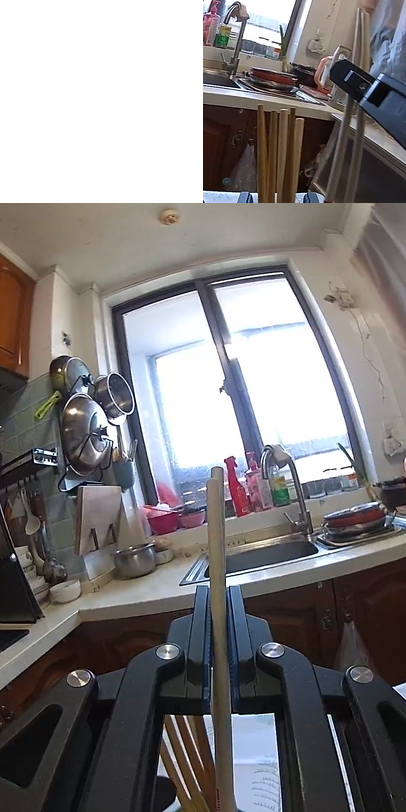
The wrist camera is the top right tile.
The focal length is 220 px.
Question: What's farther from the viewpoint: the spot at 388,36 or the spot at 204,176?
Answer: spot at 388,36

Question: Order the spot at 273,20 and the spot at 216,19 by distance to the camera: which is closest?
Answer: spot at 216,19

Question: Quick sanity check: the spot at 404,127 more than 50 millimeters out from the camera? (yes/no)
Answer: Yes.

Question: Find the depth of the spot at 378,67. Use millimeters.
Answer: 1211

